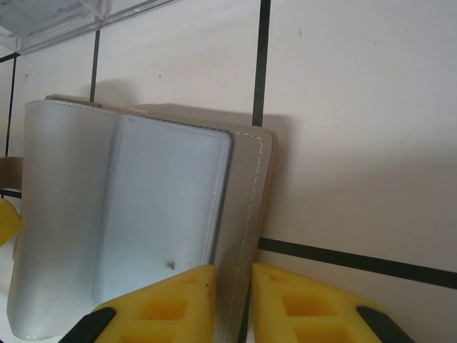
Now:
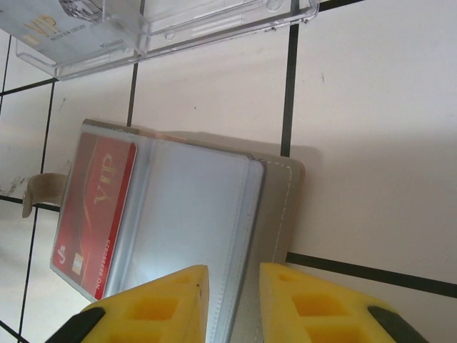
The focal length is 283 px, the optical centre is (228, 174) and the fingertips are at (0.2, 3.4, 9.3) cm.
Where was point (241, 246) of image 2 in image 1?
[207, 231]
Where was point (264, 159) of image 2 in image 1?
[232, 130]
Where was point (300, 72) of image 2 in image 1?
[274, 27]
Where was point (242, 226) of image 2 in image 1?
[208, 209]
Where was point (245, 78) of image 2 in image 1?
[213, 39]
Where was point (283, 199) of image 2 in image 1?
[252, 176]
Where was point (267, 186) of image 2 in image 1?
[235, 161]
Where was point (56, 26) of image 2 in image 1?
out of view
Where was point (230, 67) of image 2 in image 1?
[197, 27]
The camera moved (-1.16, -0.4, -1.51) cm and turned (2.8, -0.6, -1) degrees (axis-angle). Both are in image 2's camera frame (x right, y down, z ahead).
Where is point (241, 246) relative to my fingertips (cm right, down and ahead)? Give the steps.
Same point in image 1: (207, 231)
Lens distortion: small
Corrected for the turn = (207, 231) rotated by (-2.8, 0.6, 1) degrees = (209, 245)
Shift in x = 209 - 241 = -32 px
Pixels from centre = 209 - 228 = -19 px
Depth = (focal length × move right - pixels from centre × move ahead) / shift = (283 × (-1.16) - (-19) × (-1.51)) / (-32) = (-328.28 - 28.69) / (-32) = -356.97 / (-32) = 11.2 cm
Right of the camera = (x - centre x) × depth / focal length = (241 - 228) × 11.2 / 283 = 0.5 cm
Down from the camera = (y - centre y) × depth / focal length = (246 - 174) × 11.2 / 283 = 2.8 cm
From the fingertips = (right, down, depth) - fingertips = (0.5, 2.8, 11.2) - (0.2, 3.4, 9.3) = (0.3, -0.6, 1.9) cm
Is that point where the fingertips would close? no
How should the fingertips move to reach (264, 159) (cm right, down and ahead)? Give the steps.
Same point in image 1: (232, 130)
Lens distortion: small
Corrected for the turn = (232, 130) rotated by (-2.8, 0.6, 1) degrees = (236, 144)
Shift in x = 236 - 264 = -28 px
Pixels from centre = 236 - 228 = 8 px
Depth = (focal length × move right - pixels from centre × move ahead) / shift = (283 × (-1.16) - 8 × (-1.51)) / (-28) = (-328.28 - (-12.08)) / (-28) = -316.2 / (-28) = 11.3 cm
Right of the camera = (x - centre x) × depth / focal length = (264 - 228) × 11.3 / 283 = 1.4 cm
Down from the camera = (y - centre y) × depth / focal length = (159 - 174) × 11.3 / 283 = -0.6 cm
From the fingertips = (right, down, depth) - fingertips = (1.4, -0.6, 11.3) - (0.2, 3.4, 9.3) = (1.2, -4.0, 2.0) cm
Is that point where the fingertips would close? no
